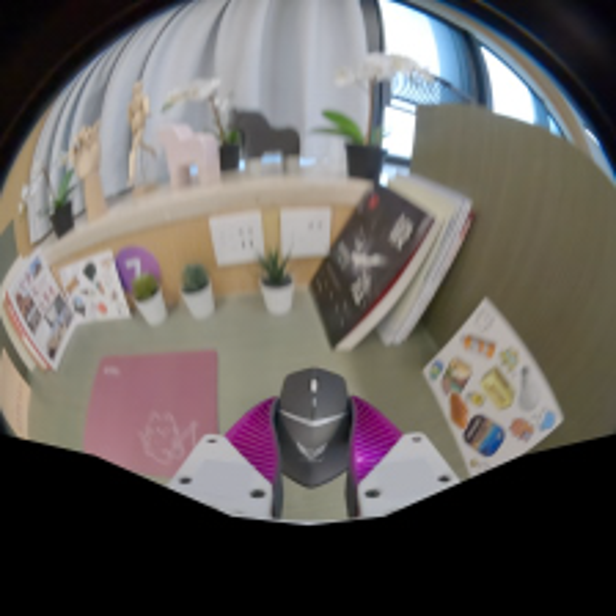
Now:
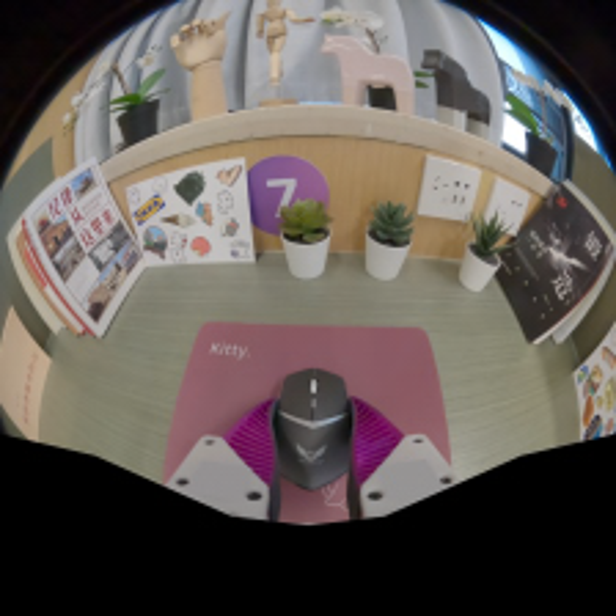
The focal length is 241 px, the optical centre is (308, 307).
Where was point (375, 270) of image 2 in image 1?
[194, 313]
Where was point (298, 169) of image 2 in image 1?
[139, 252]
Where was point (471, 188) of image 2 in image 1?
[255, 230]
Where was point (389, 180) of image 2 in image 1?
[191, 246]
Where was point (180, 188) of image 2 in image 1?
[85, 271]
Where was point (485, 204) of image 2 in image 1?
[278, 238]
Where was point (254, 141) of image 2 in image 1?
[113, 239]
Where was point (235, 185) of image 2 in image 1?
[110, 268]
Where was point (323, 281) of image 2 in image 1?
[165, 324]
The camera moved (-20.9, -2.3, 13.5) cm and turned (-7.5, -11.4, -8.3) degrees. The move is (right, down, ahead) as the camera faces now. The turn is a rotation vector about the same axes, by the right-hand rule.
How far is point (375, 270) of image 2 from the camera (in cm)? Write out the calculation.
Match in image 1: (194, 313)
Lens distortion: too large to triangulate
Depth ≈ 30.4 cm
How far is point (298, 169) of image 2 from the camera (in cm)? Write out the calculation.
Match in image 1: (139, 252)
Lens distortion: too large to triangulate
Depth ≈ 25.9 cm
